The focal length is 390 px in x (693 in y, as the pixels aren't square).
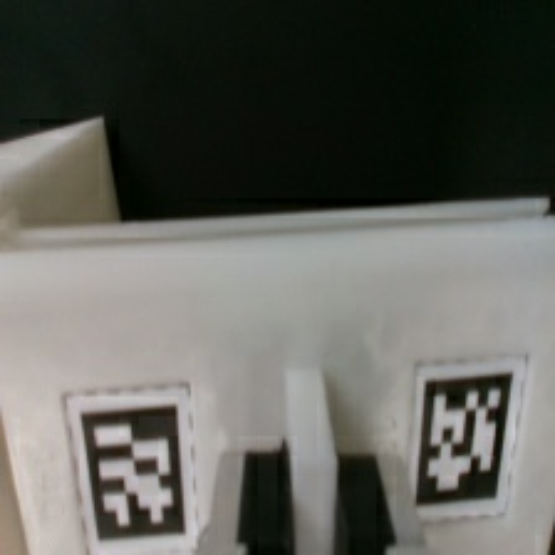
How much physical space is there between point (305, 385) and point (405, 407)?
2.9 cm

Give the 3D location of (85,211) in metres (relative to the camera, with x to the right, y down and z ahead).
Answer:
(-0.065, -0.011, 0.131)

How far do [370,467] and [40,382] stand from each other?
88 mm

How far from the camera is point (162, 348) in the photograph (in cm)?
10.3

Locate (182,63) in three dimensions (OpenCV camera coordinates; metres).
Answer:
(-0.031, -0.037, 0.124)

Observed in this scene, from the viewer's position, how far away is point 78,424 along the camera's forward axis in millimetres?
107

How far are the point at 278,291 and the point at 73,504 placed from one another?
70 millimetres

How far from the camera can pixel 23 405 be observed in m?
0.105

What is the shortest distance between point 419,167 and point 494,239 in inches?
1.35

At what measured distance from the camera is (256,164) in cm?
13.0

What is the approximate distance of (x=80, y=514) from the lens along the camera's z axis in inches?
4.47

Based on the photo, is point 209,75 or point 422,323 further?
point 209,75

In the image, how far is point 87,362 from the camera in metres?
0.103

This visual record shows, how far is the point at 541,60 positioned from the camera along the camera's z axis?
0.121 meters

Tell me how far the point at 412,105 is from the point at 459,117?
0.015m

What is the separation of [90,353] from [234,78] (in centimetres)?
6.2

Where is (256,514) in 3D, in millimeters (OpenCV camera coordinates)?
(-6, 33, 96)

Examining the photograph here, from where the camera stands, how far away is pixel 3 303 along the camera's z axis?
0.324 ft

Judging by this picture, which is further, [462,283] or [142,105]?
[142,105]

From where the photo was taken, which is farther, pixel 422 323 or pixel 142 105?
pixel 142 105

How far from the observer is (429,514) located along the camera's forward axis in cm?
11.8
